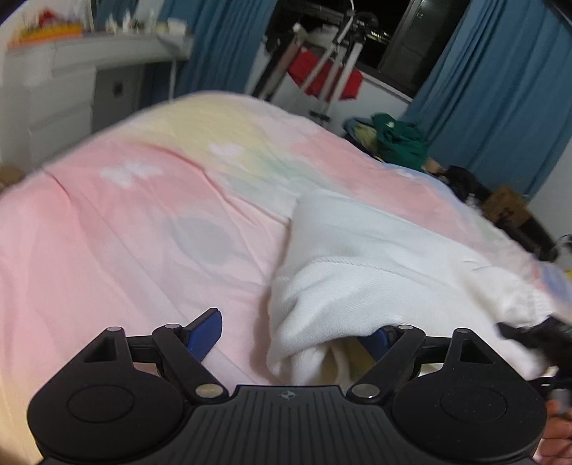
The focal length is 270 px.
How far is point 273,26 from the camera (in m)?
1.398

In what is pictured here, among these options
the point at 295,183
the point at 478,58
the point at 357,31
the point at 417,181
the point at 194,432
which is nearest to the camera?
the point at 194,432

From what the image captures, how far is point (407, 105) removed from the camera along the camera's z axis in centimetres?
151.2

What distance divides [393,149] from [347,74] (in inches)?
18.25

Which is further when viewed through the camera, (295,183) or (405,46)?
(405,46)

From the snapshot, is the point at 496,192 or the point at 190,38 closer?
the point at 190,38

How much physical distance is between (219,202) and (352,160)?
1.289ft

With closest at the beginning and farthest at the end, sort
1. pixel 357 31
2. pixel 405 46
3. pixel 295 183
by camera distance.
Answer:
pixel 295 183 < pixel 357 31 < pixel 405 46

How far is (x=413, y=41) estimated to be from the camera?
1.315 meters

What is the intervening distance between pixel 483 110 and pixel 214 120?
1906 millimetres

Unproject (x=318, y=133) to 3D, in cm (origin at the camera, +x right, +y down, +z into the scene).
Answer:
(6.4, -27.4, 58.3)

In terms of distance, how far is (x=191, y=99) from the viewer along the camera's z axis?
0.508m

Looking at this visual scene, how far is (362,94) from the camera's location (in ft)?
5.008

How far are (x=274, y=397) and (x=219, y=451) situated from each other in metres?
0.021

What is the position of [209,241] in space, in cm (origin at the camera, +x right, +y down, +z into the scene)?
(-7.2, -0.8, 23.0)

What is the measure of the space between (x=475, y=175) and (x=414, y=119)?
669mm

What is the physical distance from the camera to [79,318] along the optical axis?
0.426ft

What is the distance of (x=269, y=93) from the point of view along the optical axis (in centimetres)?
110.8

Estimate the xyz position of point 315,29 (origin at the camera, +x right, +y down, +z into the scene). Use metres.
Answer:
(0.217, -1.928, 1.727)

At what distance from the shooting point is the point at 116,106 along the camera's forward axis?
4.724 feet

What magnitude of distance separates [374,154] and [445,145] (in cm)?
72.6

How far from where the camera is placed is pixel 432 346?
8.5cm

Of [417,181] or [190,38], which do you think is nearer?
[417,181]
